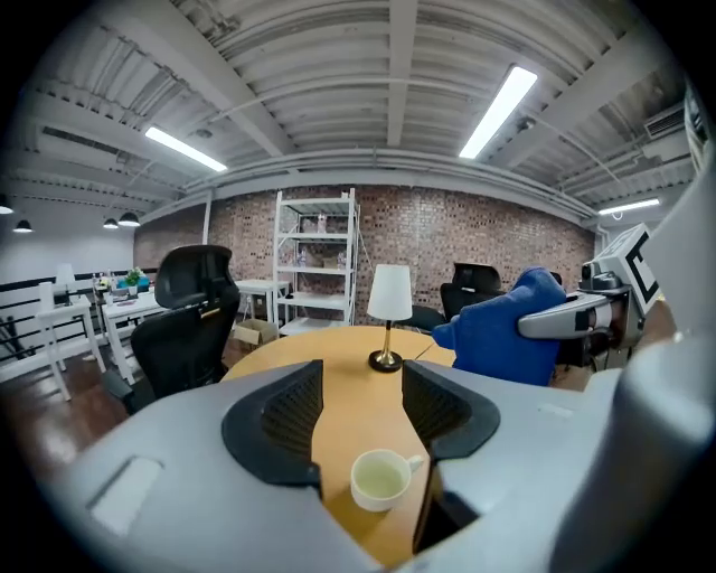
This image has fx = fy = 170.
the spot at (462, 246) depth estimate: 7.7 feet
nearer the camera, the spot at (336, 157) or the spot at (310, 320): the spot at (336, 157)
estimated depth of the spot at (250, 179): 8.0 feet
3D distance between the spot at (310, 320) and the spot at (336, 157): 7.8 feet
